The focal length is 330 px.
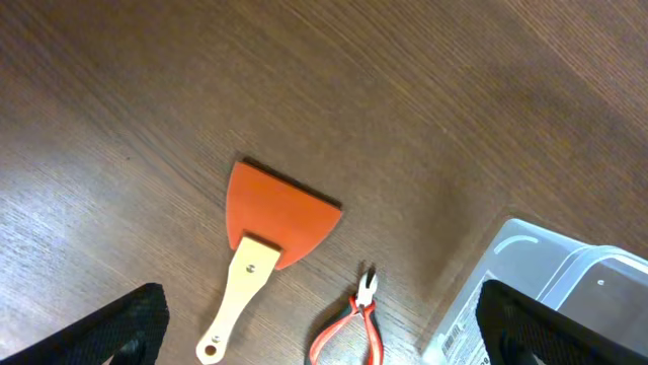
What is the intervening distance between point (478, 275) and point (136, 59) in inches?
13.48

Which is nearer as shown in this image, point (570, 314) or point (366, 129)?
point (366, 129)

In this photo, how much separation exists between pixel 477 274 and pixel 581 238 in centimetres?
9.7

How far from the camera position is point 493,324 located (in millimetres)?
88

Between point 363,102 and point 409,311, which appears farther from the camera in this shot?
point 409,311

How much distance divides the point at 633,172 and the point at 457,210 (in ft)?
0.504

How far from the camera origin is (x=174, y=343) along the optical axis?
30.7cm

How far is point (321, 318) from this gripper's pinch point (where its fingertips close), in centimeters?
22.7

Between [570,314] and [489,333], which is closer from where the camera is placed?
[489,333]

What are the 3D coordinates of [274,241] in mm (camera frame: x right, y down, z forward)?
(-43, 49, 280)

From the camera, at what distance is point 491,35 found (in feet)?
0.845

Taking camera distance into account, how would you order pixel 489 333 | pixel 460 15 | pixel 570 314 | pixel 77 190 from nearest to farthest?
pixel 489 333, pixel 460 15, pixel 77 190, pixel 570 314

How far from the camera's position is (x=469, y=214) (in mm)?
285

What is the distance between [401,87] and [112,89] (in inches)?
9.20

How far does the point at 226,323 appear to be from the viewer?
292 millimetres

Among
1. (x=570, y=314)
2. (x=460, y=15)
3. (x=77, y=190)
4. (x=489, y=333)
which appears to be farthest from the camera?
(x=570, y=314)

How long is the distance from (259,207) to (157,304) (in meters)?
0.184

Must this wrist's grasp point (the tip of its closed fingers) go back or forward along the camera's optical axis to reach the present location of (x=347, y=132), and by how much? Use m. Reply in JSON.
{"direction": "forward", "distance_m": 0.176}

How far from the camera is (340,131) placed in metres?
0.271

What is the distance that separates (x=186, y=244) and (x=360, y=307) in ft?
0.541

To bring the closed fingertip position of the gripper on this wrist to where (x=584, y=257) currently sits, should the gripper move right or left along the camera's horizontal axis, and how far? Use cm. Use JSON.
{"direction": "right", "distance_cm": 15.2}

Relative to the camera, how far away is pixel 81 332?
0.213ft

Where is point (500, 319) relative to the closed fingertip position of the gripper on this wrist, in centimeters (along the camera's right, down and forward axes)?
(4.6, 0.1, -1.2)

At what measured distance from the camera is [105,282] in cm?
29.6

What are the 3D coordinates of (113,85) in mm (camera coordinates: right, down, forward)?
(-171, -79, 264)

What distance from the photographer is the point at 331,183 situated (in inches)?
10.98

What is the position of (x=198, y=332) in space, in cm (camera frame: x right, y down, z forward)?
(-11.8, 13.9, 30.5)
